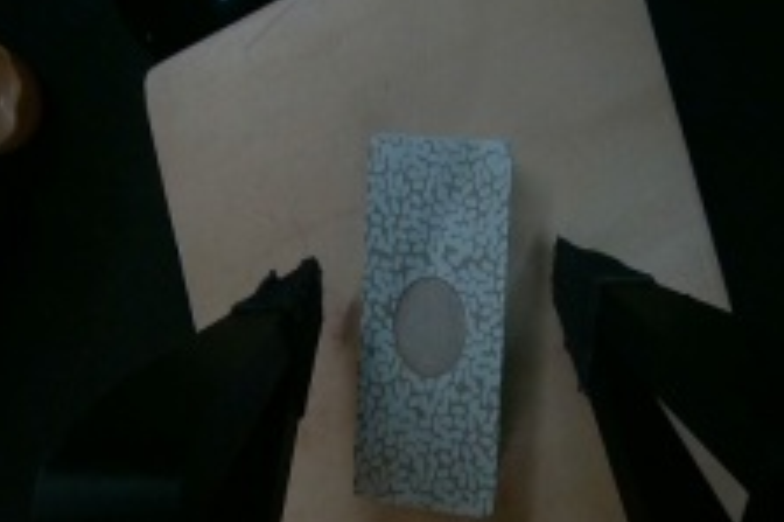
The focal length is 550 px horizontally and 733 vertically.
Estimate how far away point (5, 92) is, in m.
0.297
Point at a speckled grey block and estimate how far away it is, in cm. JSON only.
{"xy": [435, 369], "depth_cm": 12.7}
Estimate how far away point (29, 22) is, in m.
0.317
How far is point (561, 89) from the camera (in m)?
0.156
